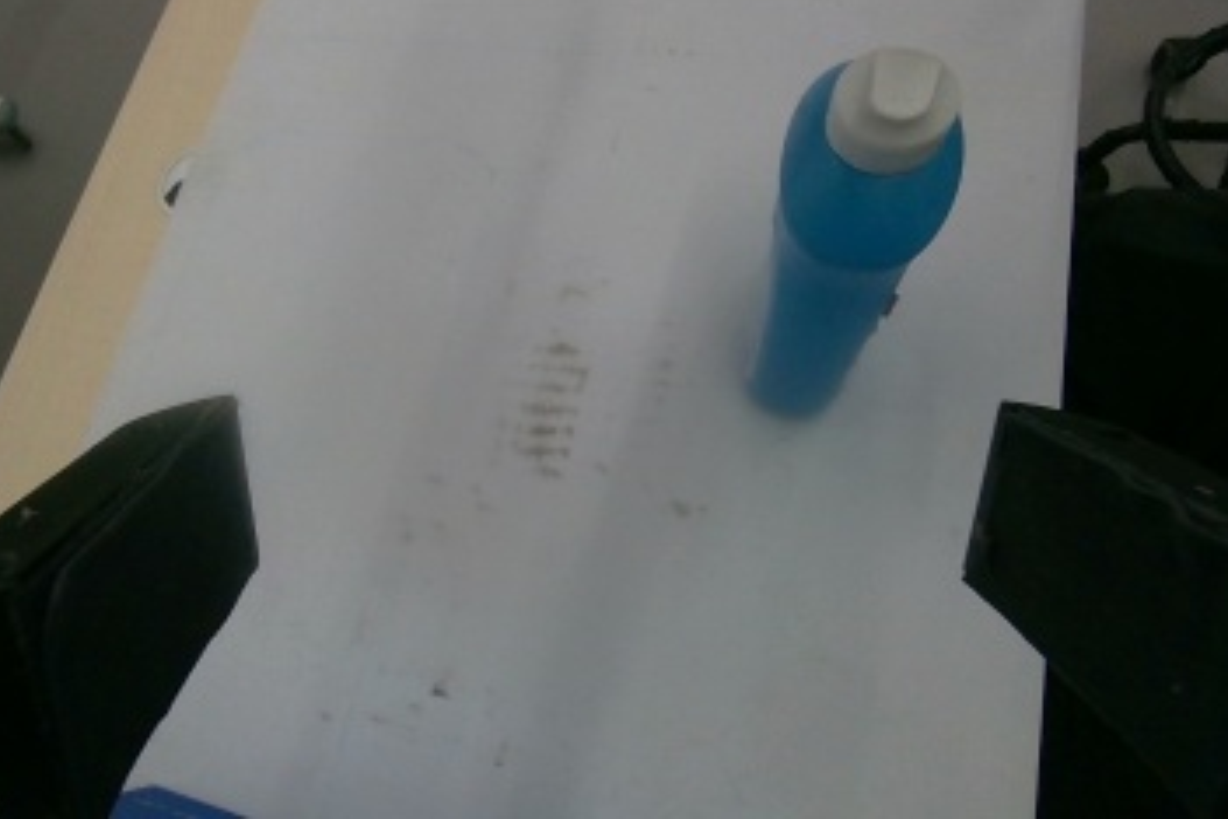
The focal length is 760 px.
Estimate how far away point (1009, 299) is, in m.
0.373
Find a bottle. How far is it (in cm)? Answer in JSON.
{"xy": [872, 145], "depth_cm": 20.4}
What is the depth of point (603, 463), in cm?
38.2
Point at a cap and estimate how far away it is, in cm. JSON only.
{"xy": [893, 99], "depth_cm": 19.4}
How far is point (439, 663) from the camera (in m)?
0.365
